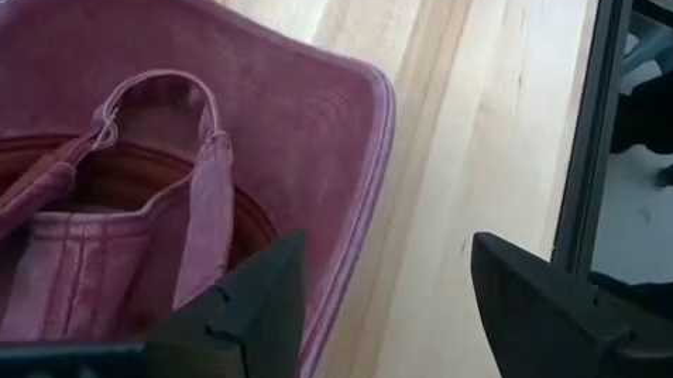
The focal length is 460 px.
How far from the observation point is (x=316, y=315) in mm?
133

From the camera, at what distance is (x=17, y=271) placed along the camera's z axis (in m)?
0.147

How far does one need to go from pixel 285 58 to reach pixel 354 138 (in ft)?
0.197

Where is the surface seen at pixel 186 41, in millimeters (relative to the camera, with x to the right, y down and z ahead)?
(-64, -63, 195)

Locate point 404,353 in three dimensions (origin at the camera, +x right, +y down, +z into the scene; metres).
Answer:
(0.029, 0.070, 0.195)

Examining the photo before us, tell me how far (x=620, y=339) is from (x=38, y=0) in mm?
195

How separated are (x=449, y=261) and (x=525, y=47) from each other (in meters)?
0.122

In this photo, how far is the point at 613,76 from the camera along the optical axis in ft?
0.791

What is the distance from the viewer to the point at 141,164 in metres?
0.174

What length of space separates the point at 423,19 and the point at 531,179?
9.7cm

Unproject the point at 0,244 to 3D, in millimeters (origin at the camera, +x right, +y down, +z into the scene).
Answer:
(-108, 18, 150)

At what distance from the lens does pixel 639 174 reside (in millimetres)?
1081

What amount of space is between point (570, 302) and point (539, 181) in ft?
0.537

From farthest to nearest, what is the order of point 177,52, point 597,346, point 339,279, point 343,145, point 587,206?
point 587,206 → point 177,52 → point 343,145 → point 339,279 → point 597,346

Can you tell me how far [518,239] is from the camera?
213mm

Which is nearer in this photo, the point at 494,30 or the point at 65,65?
the point at 65,65

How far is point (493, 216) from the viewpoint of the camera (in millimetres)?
213

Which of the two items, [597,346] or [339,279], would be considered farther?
[339,279]

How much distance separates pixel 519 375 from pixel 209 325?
57 millimetres

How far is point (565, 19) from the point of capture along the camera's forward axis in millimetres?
242

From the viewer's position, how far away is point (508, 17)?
237 mm

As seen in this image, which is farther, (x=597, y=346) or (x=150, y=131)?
(x=150, y=131)

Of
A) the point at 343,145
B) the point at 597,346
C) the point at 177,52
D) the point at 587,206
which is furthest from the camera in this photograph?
the point at 587,206
